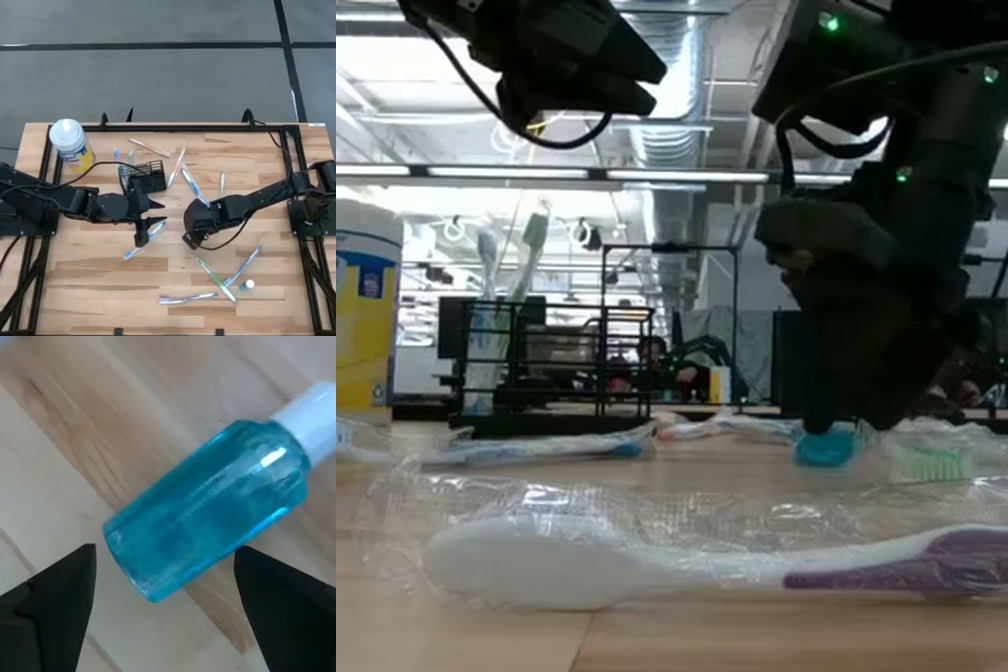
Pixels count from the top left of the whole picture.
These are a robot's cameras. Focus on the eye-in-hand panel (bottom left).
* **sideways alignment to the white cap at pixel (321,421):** right 0.05 m
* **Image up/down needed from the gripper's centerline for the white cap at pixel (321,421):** up
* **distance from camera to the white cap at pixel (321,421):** 0.10 m
